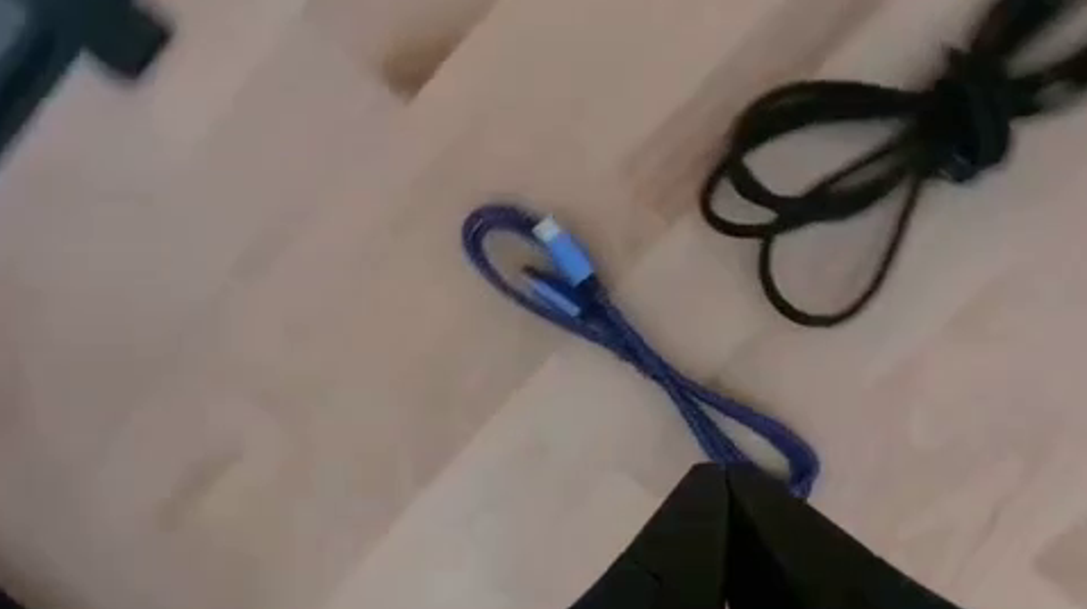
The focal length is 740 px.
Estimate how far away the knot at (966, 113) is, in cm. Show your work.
Physical size ≈ 3.9 cm
Opposite edges: (959, 183), (974, 52)
Size in the image = √((974 - 959)² + (183 - 52)²) = 132 px
Distance = focal length · physical size / size in the image = 740 · 3.9 / 132 = 21.9 cm
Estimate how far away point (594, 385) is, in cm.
26.9
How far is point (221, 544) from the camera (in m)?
0.279
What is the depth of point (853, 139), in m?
0.253
